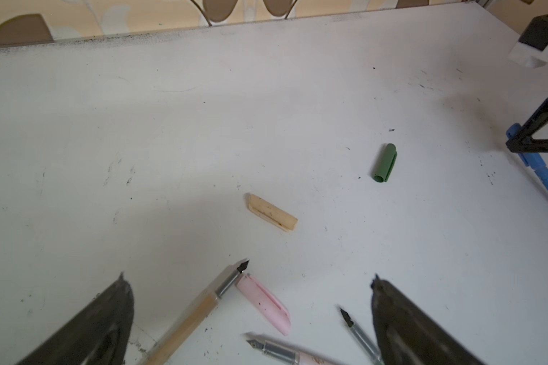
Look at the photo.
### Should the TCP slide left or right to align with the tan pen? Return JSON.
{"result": "left"}

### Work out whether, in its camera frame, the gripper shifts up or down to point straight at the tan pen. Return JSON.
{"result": "down"}

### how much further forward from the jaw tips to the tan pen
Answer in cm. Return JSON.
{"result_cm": 5}

